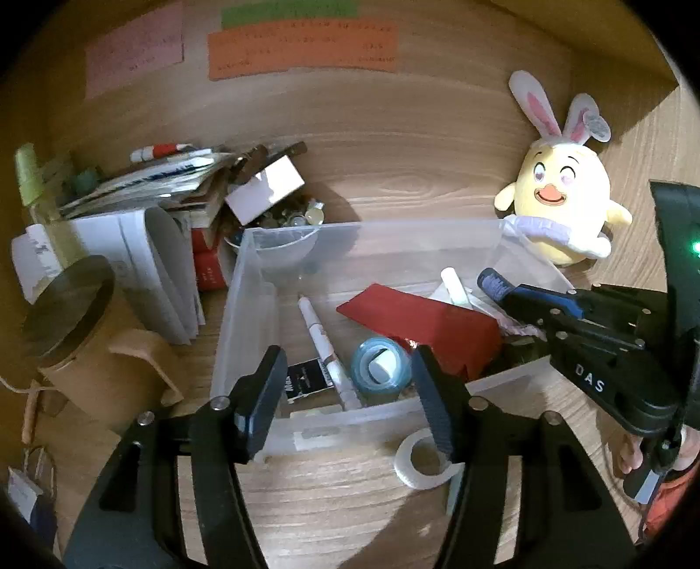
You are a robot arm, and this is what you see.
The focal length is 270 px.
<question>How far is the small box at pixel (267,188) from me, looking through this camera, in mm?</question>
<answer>230 millimetres.</answer>
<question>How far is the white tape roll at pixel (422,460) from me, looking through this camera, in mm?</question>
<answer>146 millimetres.</answer>
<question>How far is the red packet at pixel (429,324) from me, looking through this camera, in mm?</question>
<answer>189 millimetres.</answer>
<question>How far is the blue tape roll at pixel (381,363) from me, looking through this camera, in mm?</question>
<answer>175 millimetres.</answer>
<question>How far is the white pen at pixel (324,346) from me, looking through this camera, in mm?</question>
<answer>191 millimetres.</answer>
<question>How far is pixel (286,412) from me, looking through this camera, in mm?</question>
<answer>166 millimetres.</answer>
